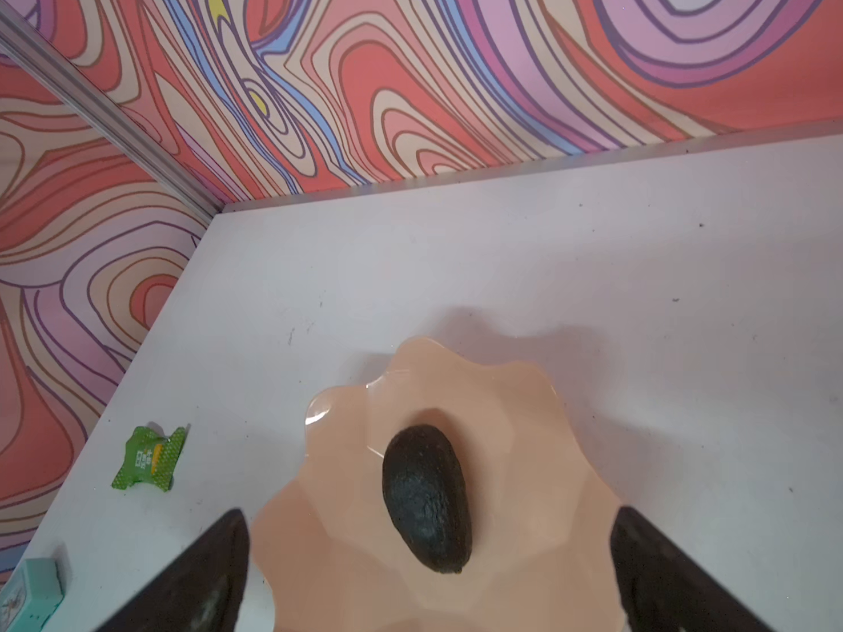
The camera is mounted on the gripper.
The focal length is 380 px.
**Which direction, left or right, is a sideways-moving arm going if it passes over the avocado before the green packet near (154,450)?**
Left.

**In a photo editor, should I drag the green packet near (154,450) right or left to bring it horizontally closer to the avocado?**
Right.

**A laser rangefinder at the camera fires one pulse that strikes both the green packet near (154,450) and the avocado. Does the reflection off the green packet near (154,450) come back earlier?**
No.

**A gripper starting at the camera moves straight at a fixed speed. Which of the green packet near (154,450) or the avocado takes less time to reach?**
The avocado.

